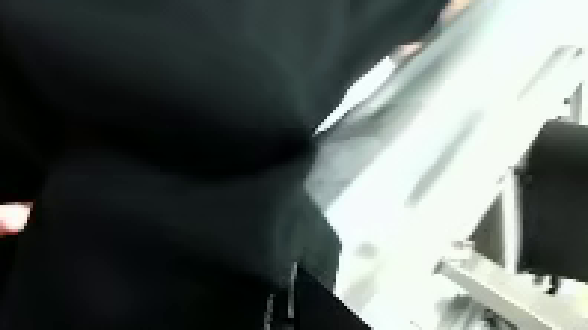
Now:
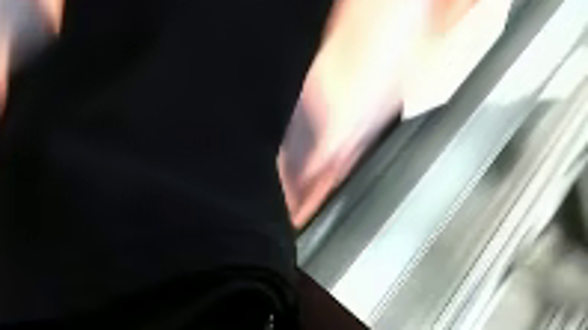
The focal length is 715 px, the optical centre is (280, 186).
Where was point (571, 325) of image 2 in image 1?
out of view
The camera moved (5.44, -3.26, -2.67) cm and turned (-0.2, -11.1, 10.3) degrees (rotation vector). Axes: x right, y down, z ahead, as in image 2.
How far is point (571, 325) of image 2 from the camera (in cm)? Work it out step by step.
In image 1: out of view, so can't triangulate
Depth by eye ≈ 60.7 cm
